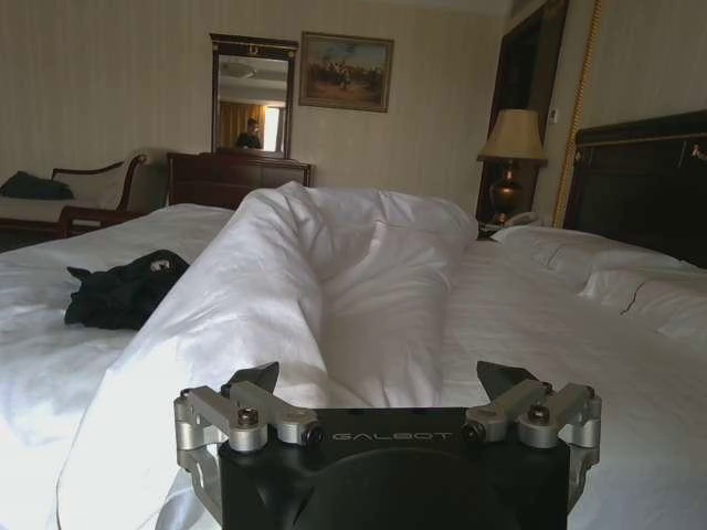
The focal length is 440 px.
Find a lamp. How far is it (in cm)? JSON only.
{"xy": [514, 140], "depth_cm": 260.0}
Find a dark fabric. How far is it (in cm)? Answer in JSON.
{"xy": [116, 298], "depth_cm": 72.2}
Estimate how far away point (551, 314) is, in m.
1.103
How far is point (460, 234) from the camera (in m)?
1.242
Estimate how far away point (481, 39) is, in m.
3.728
